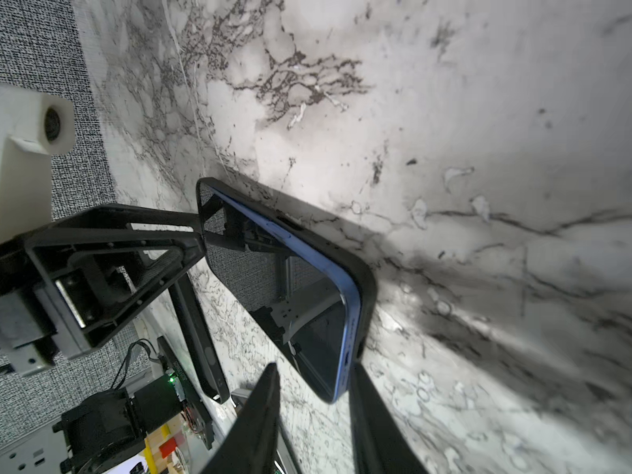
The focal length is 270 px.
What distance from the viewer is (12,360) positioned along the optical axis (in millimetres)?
137

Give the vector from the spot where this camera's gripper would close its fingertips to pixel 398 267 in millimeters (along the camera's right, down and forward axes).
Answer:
(33, -36, 8)

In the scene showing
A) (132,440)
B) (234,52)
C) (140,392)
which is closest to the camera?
(234,52)

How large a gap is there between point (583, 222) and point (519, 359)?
0.139ft

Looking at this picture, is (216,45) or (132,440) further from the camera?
(132,440)

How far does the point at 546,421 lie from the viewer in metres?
0.081

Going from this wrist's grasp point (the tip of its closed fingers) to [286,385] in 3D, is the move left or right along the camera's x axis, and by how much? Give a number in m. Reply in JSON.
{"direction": "left", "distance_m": 0.021}

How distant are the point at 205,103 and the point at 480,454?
224 mm

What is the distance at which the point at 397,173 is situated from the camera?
0.309ft

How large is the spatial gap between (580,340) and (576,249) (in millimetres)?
23

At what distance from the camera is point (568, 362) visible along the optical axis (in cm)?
7.3

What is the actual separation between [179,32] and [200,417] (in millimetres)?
438

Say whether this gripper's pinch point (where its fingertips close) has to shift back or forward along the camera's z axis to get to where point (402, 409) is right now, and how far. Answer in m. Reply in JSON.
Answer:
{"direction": "forward", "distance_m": 0.025}

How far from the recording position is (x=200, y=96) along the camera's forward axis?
18.1 cm

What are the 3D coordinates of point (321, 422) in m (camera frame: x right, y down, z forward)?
(0.004, 0.111, 0.173)

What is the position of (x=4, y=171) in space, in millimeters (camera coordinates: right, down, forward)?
(-168, -33, 141)

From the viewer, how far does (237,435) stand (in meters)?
0.066

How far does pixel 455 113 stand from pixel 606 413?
0.085 metres

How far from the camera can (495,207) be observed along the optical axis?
76mm

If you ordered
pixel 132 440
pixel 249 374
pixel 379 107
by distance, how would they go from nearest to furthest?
1. pixel 379 107
2. pixel 249 374
3. pixel 132 440

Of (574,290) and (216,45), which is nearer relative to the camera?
(574,290)

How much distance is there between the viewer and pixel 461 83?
0.242 ft

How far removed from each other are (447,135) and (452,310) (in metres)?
0.055

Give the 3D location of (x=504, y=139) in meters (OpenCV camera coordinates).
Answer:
(0.051, -0.025, 0.070)

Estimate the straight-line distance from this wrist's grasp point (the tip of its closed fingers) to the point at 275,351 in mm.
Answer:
107

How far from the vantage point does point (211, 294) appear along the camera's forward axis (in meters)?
0.261

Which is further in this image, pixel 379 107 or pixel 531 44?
pixel 379 107
